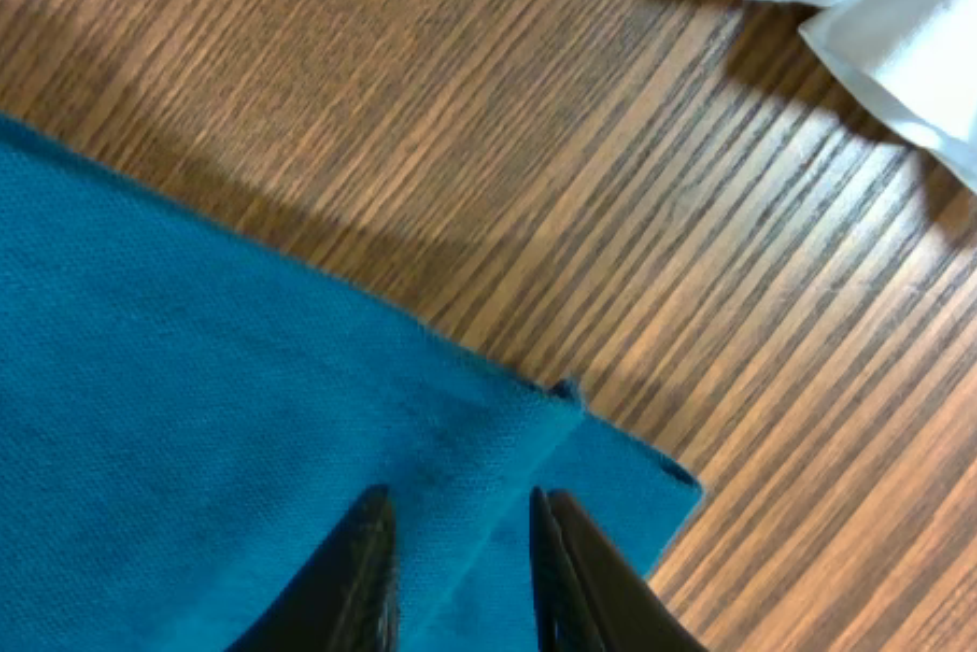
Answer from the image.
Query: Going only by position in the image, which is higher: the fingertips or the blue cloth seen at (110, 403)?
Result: the blue cloth seen at (110, 403)
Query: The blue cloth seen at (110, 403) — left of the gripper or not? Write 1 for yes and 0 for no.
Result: 1
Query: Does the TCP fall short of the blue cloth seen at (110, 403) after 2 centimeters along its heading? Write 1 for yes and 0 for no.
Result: 1
